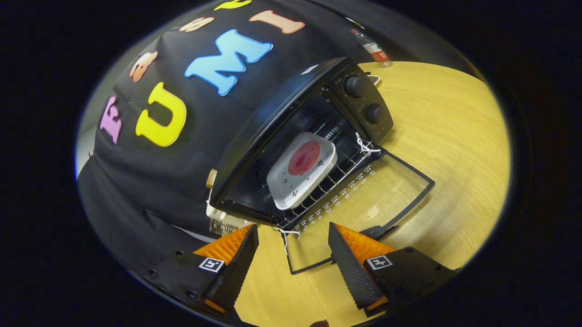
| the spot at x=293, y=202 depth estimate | 0.215 meters. |
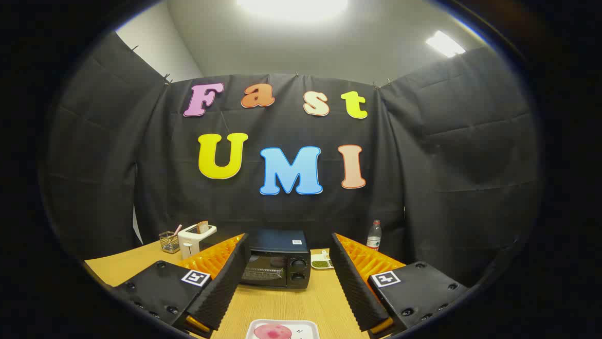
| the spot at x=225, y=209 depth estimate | 0.831 meters. |
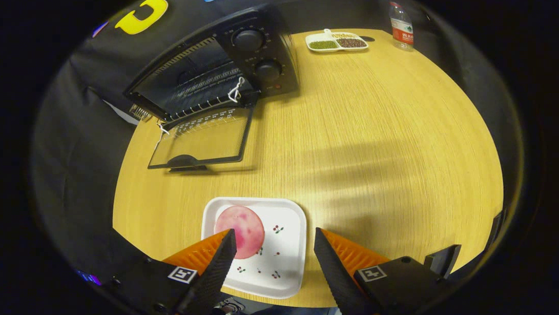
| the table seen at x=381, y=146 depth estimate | 0.175 meters. |
